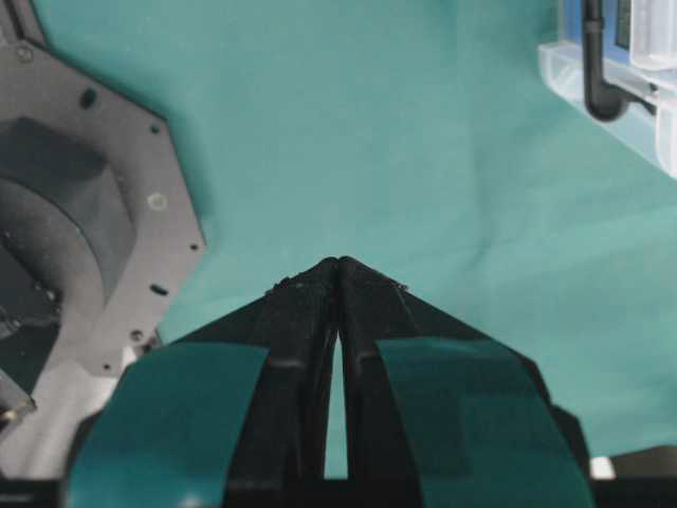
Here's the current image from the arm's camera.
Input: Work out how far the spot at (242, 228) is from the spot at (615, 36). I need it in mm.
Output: The Euclidean distance from the spot at (242, 228) to the spot at (615, 36) measures 247mm.
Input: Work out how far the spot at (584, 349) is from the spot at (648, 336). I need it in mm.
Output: The Euclidean distance from the spot at (584, 349) to the spot at (648, 336) measures 13mm.
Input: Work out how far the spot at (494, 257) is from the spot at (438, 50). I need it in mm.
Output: The Euclidean distance from the spot at (494, 257) to the spot at (438, 50) measures 154mm.
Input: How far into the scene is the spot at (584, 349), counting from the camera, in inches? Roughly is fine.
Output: Along the camera's viewing axis, the spot at (584, 349) is 4in out.
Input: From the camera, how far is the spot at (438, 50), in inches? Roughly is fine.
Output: The depth of the spot at (438, 50) is 16in.
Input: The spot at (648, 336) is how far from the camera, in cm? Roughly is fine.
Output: Relative to the camera, the spot at (648, 336) sits at a depth of 11cm.
